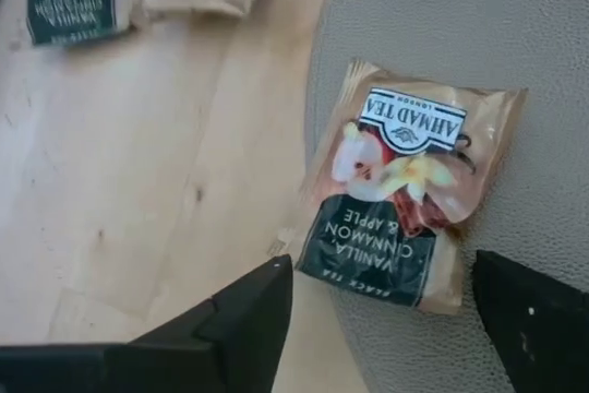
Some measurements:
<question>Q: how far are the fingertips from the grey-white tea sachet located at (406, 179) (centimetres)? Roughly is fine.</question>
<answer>It measures 3 centimetres.</answer>
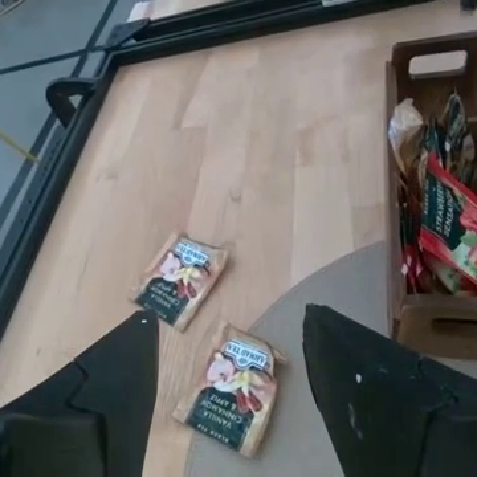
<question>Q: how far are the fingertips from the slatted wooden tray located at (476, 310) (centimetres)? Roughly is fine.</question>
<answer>It measures 16 centimetres.</answer>
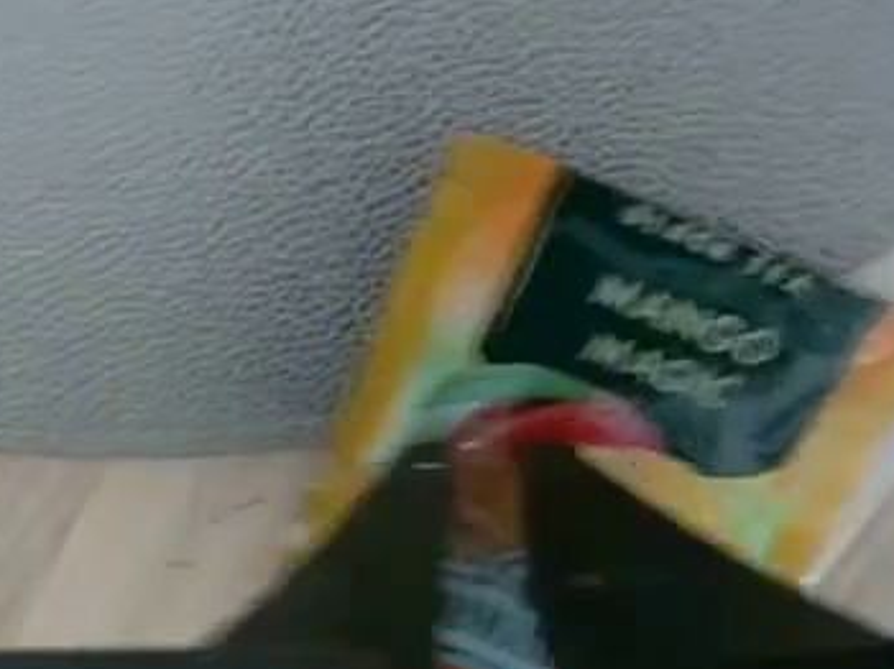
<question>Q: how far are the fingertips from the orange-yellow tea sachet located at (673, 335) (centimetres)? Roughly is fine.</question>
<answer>It measures 3 centimetres.</answer>
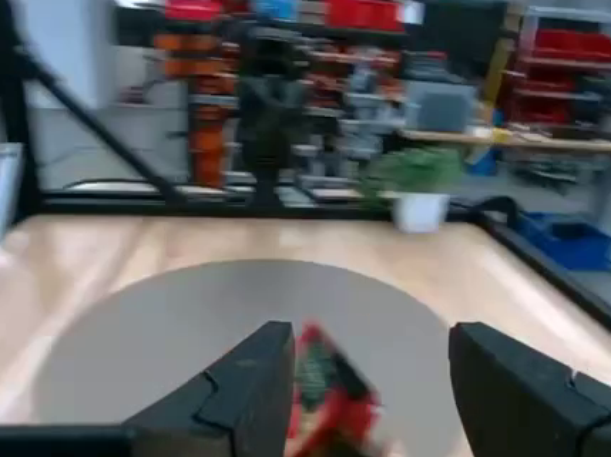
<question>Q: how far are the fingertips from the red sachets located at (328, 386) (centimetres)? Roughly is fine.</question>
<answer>It measures 15 centimetres.</answer>
